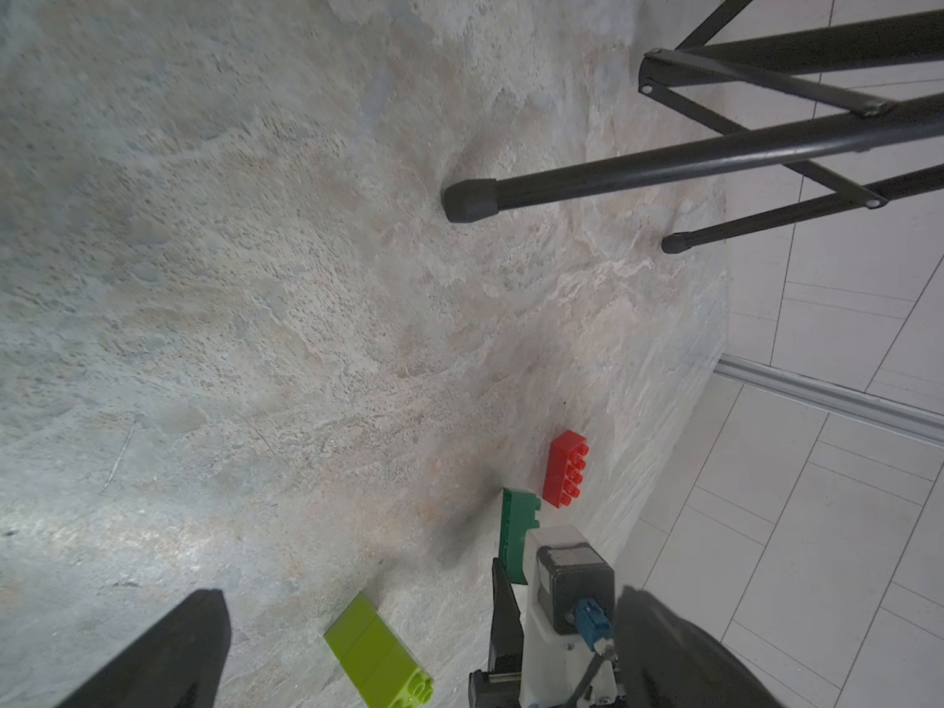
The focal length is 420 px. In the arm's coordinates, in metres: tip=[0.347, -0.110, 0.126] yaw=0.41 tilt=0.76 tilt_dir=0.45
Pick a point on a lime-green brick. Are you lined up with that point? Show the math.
Lime-green brick: pixel (380, 665)
Where the gripper would land, going straight down: (238, 417)
Offset right in the picture ≈ 0.036 m
Offset up in the picture ≈ -0.151 m
Picture right, in the arm's axes = (cos(yaw), sin(yaw)) = (cos(0.41), sin(0.41)) = (0.917, 0.399)
Picture up, in the arm's axes = (-sin(yaw), cos(yaw)) = (-0.399, 0.917)
Move = offset right × picture right + offset up × picture up = 0.036 × (0.917, 0.399) + (-0.151) × (-0.399, 0.917) = (0.093, -0.124) m
Goal = tip + move = (0.347, -0.110) + (0.093, -0.124) = (0.440, -0.234) m
Distance to move = √(0.093² + (-0.124)²) = 0.155 m
Lined up (within 0.02 m)? 0.155 ≥ 0.02, so no
